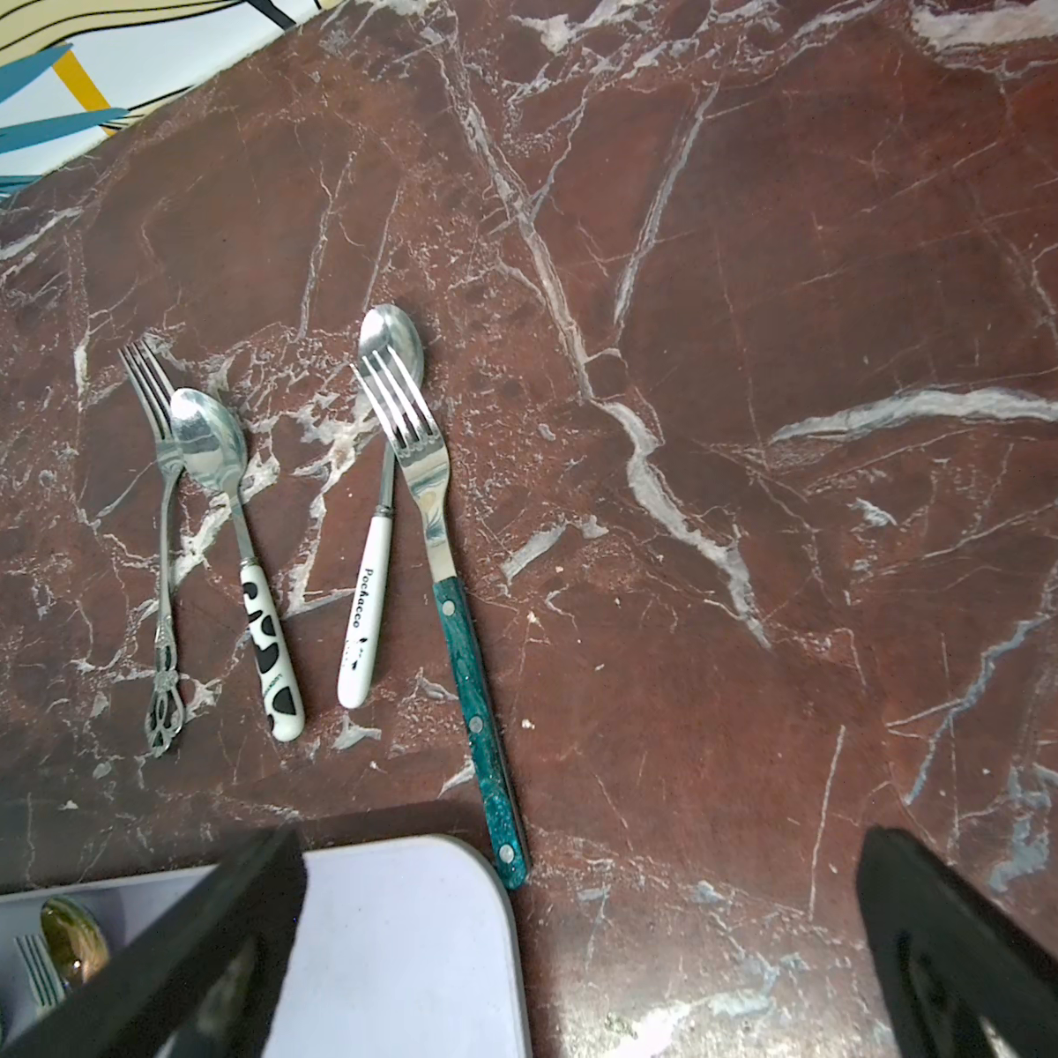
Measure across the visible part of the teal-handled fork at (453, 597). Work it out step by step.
Real size ≈ 21.6 cm
Edges: (383, 348), (527, 859)
Size in the image = √((527 − 383)² + (859 − 348)²) = 531 px
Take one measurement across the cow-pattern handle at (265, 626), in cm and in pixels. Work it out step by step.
Real size ≈ 8.5 cm
Edges: (251, 561), (290, 741)
Size in the image = √((290 − 251)² + (741 − 561)²) = 184 px
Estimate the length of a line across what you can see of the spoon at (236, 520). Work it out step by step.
Real size ≈ 17.1 cm
Edges: (193, 389), (303, 723)
Size in the image = √((303 − 193)² + (723 − 389)²) = 352 px
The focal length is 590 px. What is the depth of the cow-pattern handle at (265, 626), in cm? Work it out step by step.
Depth = focal length × real size / size in the image = 590 × 8.5 / 184 = 27.3 cm
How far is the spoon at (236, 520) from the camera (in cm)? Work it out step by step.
Depth = focal length × real size / size in the image = 590 × 17.1 / 352 = 28.7 cm
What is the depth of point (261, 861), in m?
0.083
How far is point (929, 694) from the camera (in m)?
0.202
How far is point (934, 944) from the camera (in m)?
0.076
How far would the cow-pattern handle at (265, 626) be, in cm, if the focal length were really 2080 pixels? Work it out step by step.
Depth = focal length × real size / size in the image = 2080 × 8.5 / 184 = 96.1 cm
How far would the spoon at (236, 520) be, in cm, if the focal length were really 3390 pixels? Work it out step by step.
Depth = focal length × real size / size in the image = 3390 × 17.1 / 352 = 164.7 cm
